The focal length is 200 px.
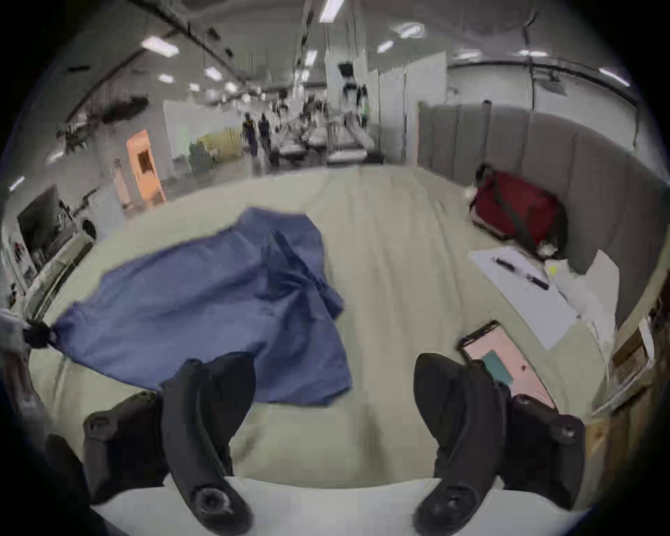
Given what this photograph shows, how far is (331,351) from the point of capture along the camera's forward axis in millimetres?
188

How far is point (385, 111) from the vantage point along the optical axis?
285.2 cm

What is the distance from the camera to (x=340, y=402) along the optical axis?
0.155 m

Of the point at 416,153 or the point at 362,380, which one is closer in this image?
the point at 362,380

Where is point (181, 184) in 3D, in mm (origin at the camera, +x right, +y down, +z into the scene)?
(-4257, -2337, 4079)

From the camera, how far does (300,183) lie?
69.1 centimetres

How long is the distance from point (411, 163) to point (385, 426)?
3338 millimetres

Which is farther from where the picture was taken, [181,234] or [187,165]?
[187,165]

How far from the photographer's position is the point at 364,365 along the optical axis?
0.182 m

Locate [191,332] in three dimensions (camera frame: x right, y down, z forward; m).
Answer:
(-0.188, 0.084, 0.206)

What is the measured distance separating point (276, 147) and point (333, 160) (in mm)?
1706

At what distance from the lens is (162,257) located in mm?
346

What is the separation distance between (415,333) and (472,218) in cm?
38.1

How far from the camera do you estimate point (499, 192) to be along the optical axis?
0.371 m

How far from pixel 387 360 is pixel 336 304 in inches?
3.60

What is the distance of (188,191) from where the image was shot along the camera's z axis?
126.35 inches

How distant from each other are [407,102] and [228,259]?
11.186 feet

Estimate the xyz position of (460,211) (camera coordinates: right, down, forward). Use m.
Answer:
(0.336, -0.153, 0.450)

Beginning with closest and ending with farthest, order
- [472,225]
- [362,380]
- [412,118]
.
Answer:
[362,380] < [472,225] < [412,118]

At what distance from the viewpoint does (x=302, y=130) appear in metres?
3.899

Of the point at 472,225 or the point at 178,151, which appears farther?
the point at 178,151

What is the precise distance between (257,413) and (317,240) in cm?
27.6

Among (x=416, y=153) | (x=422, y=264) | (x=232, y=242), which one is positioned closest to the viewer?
(x=422, y=264)
